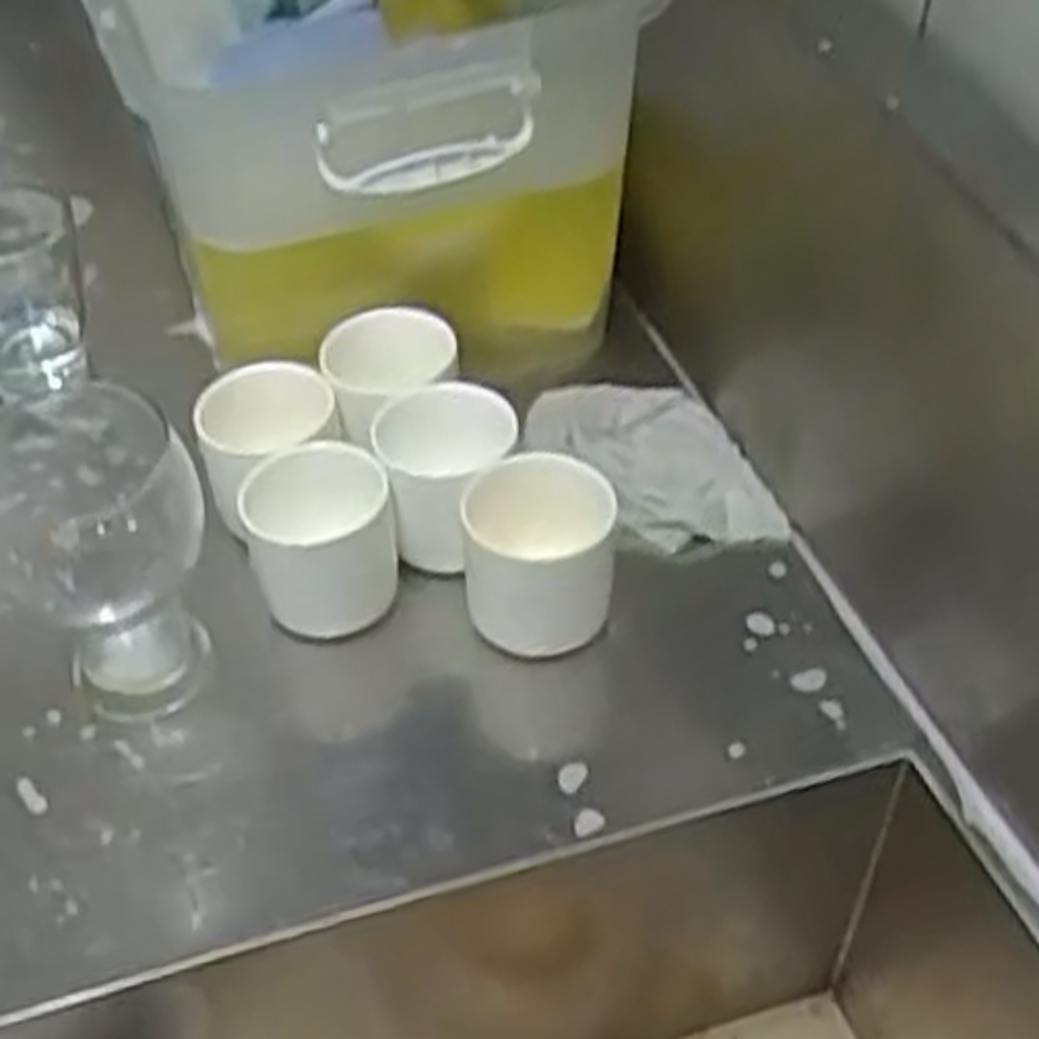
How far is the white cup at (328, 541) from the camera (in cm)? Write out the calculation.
Edges: (318, 442), (318, 642)
True size ≈ 9.0 cm
Size in pixels = 642 - 442 = 200 px
Focal length ≈ 1480 px
Distance = focal length · true size / size in pixels = 1480 · 9.0 / 200 = 66.6 cm
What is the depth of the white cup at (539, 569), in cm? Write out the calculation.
Edges: (537, 452), (537, 662)
True size ≈ 9.1 cm
Size in pixels = 662 - 452 = 210 px
Distance = focal length · true size / size in pixels = 1480 · 9.1 / 210 = 64.1 cm
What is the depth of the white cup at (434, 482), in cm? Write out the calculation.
Edges: (444, 381), (444, 577)
True size ≈ 9.0 cm
Size in pixels = 577 - 381 = 196 px
Distance = focal length · true size / size in pixels = 1480 · 9.0 / 196 = 68.0 cm
